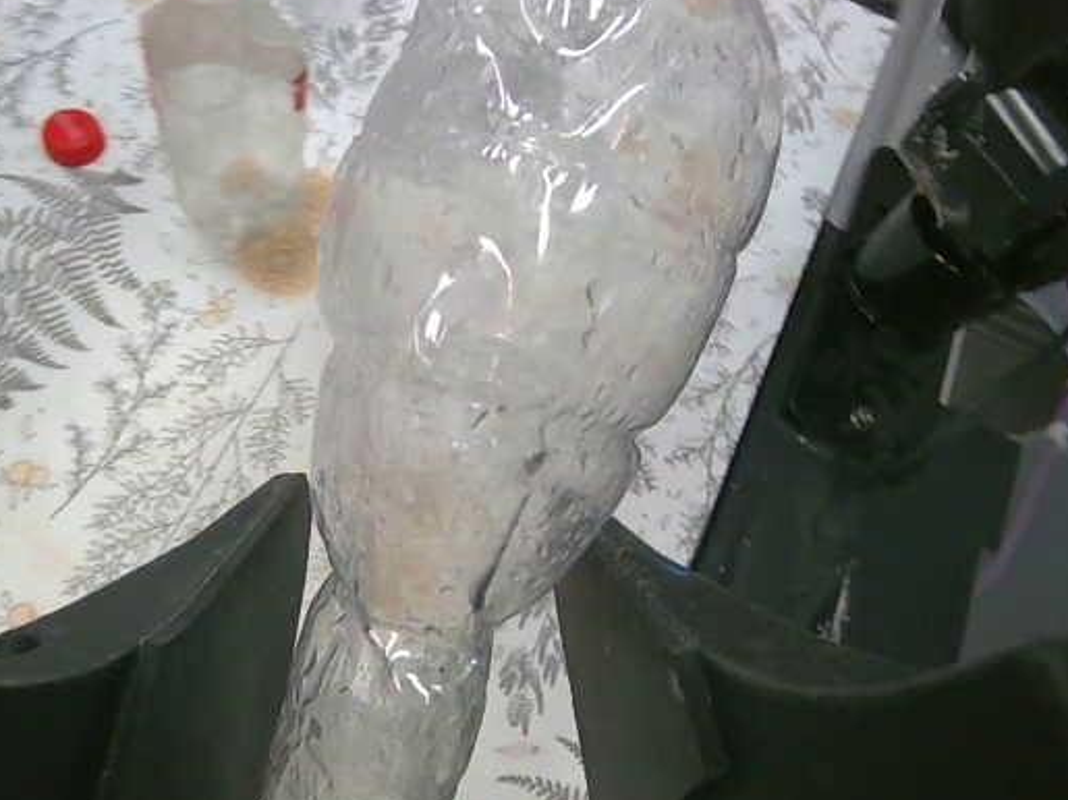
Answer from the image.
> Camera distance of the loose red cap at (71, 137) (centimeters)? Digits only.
40.1
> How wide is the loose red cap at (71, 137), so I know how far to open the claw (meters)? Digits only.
0.030
